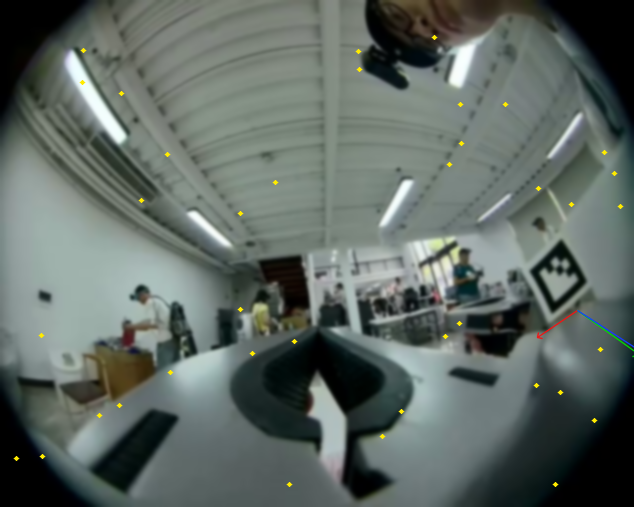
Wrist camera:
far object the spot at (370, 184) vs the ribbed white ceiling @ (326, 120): the spot at (370, 184)
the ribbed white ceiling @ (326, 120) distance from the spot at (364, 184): 1.25 metres
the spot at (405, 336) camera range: 3.02 metres
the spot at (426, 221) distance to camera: 3.44 metres
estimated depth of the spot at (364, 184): 2.21 metres
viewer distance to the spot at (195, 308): 2.93 metres
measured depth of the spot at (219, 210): 2.12 metres
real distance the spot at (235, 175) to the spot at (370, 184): 2.03 metres
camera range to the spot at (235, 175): 1.75 metres
